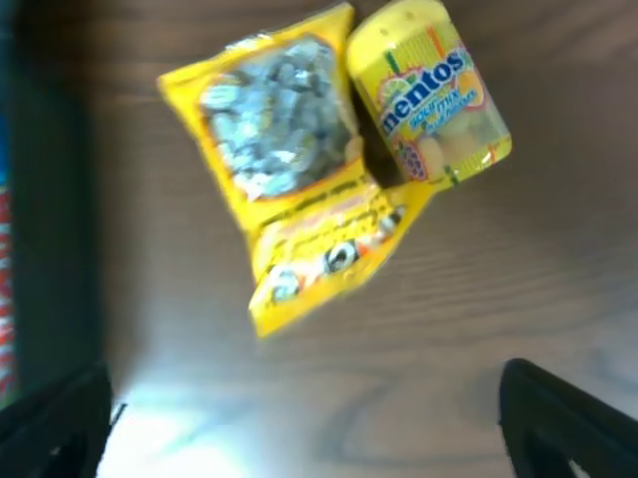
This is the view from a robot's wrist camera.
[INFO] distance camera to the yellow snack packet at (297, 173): 0.21 meters
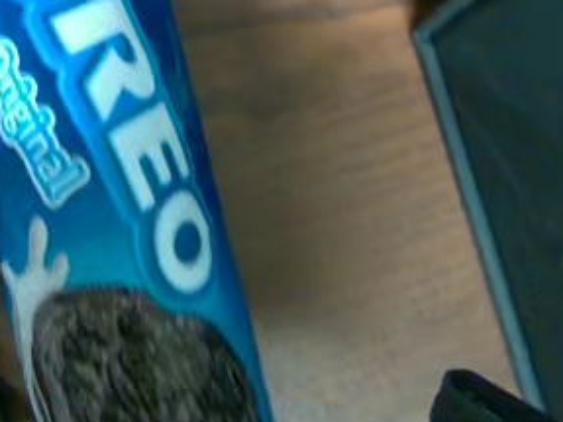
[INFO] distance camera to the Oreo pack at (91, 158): 0.10 meters
